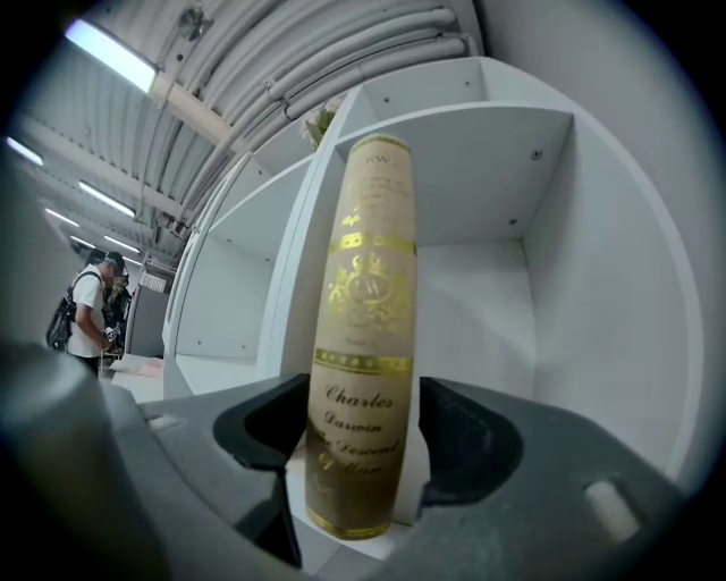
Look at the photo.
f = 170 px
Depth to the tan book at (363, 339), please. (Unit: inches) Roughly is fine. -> ~2 inches
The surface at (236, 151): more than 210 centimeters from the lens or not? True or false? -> False
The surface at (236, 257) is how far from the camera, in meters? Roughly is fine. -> ~0.42 meters
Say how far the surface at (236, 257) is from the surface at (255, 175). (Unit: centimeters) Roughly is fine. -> ~31 centimeters
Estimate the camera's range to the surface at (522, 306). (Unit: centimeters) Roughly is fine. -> ~24 centimeters
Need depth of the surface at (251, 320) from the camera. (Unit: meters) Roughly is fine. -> ~0.46 meters
